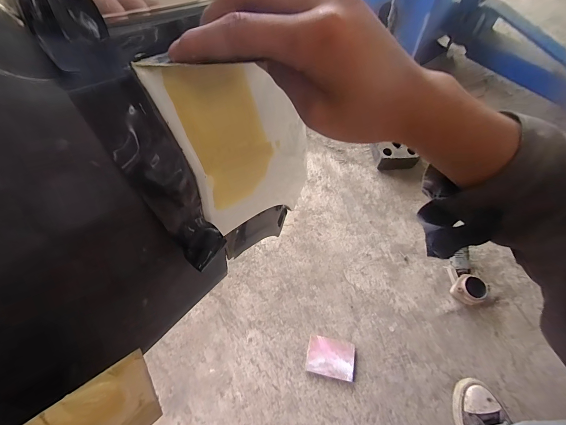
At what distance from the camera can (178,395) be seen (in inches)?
24.34

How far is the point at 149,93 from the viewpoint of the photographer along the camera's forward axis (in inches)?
6.61

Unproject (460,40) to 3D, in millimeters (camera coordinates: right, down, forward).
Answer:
(876, -846, 1404)

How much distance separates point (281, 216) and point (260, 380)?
378 mm

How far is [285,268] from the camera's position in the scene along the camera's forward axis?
770 mm

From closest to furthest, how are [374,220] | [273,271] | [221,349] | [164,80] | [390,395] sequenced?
[164,80] → [390,395] → [221,349] → [273,271] → [374,220]

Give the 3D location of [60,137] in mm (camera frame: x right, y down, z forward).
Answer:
(-105, -35, 134)

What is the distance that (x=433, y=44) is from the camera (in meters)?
1.463

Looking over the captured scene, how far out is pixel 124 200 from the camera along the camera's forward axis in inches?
6.40

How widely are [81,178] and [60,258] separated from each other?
4.4 centimetres

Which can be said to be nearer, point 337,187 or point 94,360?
point 94,360

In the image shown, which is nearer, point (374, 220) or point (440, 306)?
point (440, 306)

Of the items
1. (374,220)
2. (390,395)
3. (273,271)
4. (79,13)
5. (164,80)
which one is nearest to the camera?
(79,13)

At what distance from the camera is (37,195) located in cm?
13.2

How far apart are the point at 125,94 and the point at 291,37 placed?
3.69 inches

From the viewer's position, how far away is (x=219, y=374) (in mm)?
636

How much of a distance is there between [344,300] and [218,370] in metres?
0.338

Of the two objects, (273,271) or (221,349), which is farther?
(273,271)

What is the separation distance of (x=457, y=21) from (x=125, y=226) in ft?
5.721

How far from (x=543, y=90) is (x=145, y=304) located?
76.58 inches

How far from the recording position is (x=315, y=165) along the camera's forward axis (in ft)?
3.224

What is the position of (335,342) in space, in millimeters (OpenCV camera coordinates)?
(121, 297, 650)

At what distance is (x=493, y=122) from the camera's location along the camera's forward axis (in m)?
0.182
